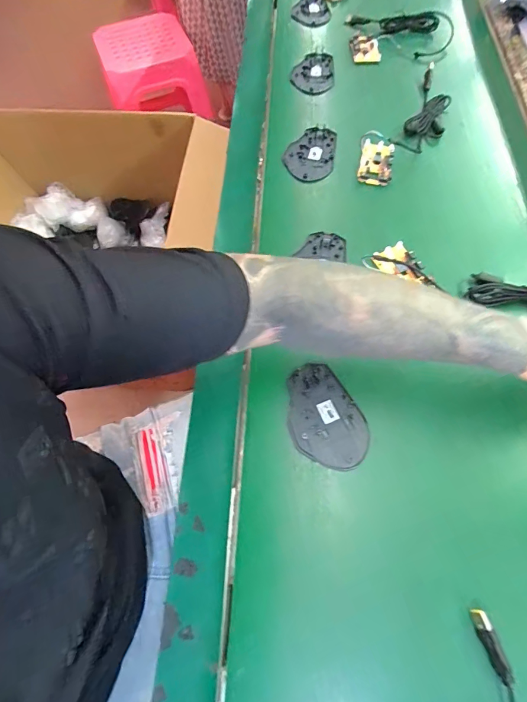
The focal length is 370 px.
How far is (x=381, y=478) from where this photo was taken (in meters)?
0.475

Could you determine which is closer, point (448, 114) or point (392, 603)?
point (392, 603)

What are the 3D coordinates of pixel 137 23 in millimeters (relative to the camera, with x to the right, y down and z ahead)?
(-434, -1134, 1217)

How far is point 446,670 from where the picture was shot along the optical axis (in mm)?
350

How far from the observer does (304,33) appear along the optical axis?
689mm

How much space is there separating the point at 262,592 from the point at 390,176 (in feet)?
1.825

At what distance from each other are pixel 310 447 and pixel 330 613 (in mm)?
194

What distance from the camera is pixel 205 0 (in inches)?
43.14

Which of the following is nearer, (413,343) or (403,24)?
(413,343)

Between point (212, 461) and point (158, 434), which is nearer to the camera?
point (212, 461)

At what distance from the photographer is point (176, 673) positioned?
32.2 centimetres

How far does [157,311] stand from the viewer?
0.226 m

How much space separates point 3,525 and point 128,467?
0.323 meters

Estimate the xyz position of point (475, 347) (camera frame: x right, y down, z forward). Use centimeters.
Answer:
(17.0, -0.4, 29.5)

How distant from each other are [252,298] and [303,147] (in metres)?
0.395

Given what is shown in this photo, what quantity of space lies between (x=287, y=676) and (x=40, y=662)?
242 mm

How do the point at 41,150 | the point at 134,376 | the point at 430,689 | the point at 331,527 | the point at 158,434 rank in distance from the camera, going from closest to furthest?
1. the point at 134,376
2. the point at 430,689
3. the point at 331,527
4. the point at 158,434
5. the point at 41,150

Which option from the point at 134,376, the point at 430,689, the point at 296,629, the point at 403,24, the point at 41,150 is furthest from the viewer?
the point at 41,150

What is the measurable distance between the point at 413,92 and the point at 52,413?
79.1cm

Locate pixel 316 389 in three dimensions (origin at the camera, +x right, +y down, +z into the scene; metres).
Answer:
(0.057, 0.039, 0.400)

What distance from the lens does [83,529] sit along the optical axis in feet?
0.942

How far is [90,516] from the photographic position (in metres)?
0.297
